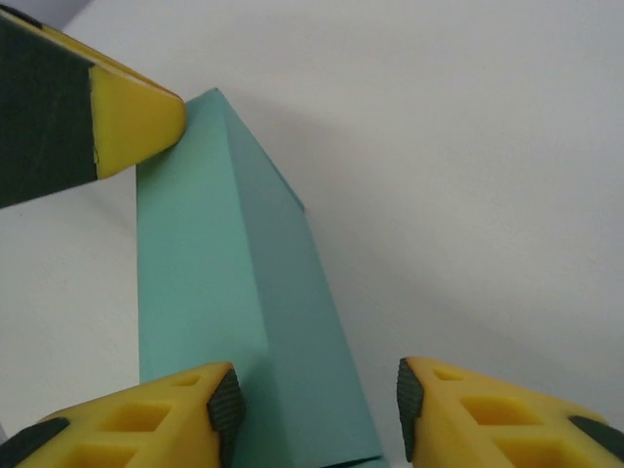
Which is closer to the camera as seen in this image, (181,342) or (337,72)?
(181,342)

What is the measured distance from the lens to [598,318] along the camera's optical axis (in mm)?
164

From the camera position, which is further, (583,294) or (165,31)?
(165,31)

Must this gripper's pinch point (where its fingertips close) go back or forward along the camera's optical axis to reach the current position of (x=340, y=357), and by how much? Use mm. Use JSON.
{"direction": "forward", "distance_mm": 80}

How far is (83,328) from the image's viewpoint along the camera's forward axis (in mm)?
266

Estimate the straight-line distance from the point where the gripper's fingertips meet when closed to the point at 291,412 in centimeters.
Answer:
1.4

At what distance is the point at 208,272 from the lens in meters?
0.120

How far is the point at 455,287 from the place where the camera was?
191 millimetres

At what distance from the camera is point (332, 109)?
0.280 metres

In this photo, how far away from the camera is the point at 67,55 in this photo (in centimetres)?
10.0

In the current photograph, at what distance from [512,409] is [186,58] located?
41.9 cm

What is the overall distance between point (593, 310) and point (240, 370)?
0.511 ft

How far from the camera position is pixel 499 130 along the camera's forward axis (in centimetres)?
22.4

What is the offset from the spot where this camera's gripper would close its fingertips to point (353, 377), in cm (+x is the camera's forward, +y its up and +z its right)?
(8.5, -3.2, 1.7)

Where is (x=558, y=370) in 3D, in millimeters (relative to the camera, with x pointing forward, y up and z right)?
(160, -58, 104)

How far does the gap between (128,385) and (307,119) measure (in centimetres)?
21.5

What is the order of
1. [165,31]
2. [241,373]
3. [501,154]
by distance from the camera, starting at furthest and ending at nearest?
[165,31]
[501,154]
[241,373]

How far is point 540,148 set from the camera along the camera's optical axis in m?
0.210

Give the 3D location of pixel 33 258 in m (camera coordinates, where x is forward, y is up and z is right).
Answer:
(0.324, -0.022, -0.241)

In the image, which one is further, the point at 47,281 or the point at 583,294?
the point at 47,281

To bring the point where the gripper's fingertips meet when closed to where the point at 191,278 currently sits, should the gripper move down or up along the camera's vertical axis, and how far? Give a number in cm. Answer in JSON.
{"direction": "up", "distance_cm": 2.1}

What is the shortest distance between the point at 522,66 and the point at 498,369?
0.188 m

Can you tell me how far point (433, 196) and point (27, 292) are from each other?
1.050 ft

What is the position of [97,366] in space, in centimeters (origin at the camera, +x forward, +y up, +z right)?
(24.6, -8.6, -14.1)

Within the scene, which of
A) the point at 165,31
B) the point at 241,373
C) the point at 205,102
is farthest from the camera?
the point at 165,31

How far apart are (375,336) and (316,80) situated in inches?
8.19

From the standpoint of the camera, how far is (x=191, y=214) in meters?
0.132
